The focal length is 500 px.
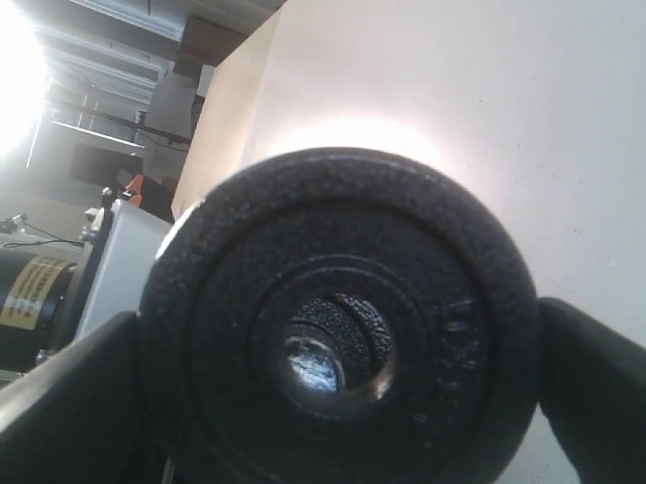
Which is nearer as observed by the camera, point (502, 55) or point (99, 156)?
point (502, 55)

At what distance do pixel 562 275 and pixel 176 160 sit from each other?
370.3 cm

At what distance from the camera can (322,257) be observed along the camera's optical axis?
95mm

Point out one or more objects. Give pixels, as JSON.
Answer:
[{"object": "black plate", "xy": [337, 322]}]

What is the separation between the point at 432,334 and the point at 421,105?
0.339m

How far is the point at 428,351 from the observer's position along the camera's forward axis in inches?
3.79

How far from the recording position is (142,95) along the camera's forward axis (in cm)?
407.4

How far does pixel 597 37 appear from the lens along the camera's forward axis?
0.262 m

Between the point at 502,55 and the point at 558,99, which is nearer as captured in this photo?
the point at 558,99

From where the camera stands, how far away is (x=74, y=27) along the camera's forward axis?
11.751 feet

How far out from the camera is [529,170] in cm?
27.6

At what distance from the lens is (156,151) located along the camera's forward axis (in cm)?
367.6

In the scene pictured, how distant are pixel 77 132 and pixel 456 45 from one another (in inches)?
147.88

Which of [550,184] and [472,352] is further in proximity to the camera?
[550,184]

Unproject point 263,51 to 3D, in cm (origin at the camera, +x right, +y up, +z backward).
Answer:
(-13.4, 38.1, -115.2)

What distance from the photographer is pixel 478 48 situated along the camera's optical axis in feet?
1.174

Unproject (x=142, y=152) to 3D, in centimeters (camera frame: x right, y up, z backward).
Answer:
(-131.4, 47.1, -366.8)
